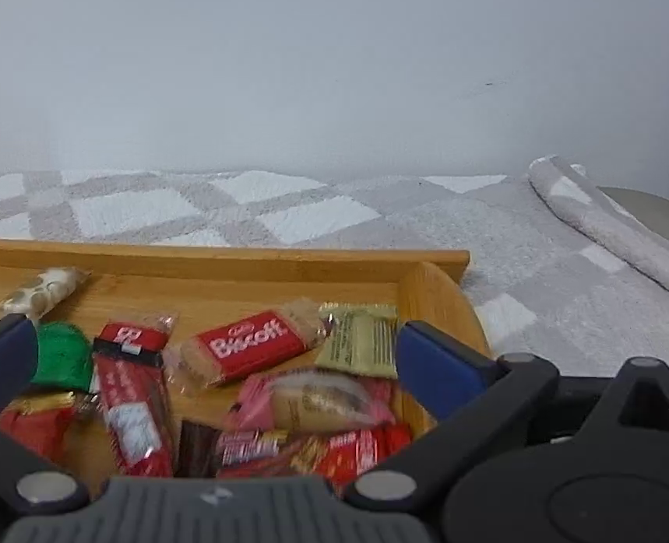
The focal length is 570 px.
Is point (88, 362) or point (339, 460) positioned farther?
point (88, 362)

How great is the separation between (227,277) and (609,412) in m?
0.282

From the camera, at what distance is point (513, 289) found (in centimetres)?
35.5

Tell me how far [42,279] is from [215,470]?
169mm

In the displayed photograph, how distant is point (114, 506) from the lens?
54 millimetres

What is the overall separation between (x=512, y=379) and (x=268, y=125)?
1.561 ft

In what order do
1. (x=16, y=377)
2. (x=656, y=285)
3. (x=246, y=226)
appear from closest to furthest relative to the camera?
1. (x=16, y=377)
2. (x=656, y=285)
3. (x=246, y=226)

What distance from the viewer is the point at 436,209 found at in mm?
460

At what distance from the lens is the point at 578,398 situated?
0.296 feet

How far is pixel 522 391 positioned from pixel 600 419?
0.014 meters

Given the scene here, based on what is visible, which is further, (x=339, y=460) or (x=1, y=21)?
(x=1, y=21)

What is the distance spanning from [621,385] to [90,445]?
221mm

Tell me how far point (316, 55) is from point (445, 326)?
12.45 inches

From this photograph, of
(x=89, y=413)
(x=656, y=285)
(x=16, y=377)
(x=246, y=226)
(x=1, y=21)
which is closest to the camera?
(x=16, y=377)

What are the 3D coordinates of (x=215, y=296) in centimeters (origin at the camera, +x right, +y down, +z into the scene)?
(-6.8, 1.5, 32.8)

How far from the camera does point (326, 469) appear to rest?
215 millimetres

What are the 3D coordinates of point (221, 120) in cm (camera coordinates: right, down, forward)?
(-10.6, -14.3, 53.1)

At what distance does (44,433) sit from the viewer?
0.208 meters

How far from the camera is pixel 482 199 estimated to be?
47.7 centimetres

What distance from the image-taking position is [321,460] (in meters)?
0.218

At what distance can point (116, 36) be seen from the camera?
1.587 ft

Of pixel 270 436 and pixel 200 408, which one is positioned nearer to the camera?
pixel 270 436

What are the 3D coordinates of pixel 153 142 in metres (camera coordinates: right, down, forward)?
(-0.179, -0.127, 0.545)
